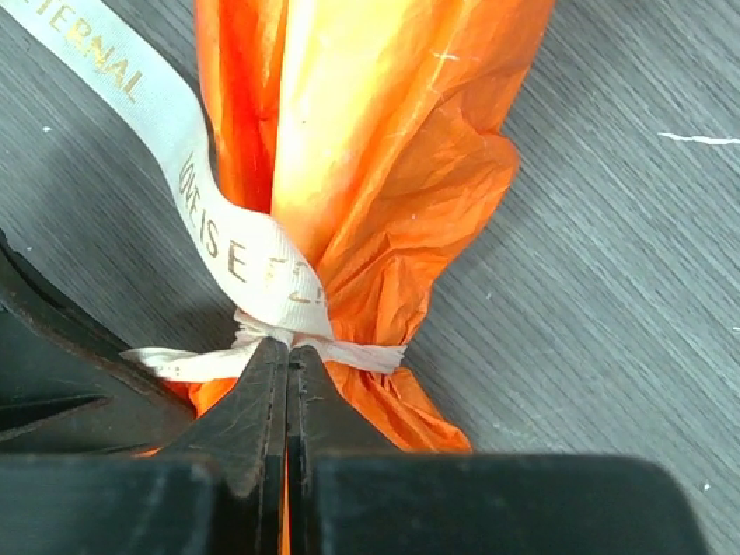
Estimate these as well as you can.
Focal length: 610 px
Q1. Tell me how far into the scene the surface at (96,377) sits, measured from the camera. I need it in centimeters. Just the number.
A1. 16.2

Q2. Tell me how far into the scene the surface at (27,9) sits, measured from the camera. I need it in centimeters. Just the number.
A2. 20.5

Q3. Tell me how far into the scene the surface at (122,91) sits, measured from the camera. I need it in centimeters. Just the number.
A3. 20.6

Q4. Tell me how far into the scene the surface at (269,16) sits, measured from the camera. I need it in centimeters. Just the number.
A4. 16.6

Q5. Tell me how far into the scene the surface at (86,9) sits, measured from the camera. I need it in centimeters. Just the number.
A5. 20.4

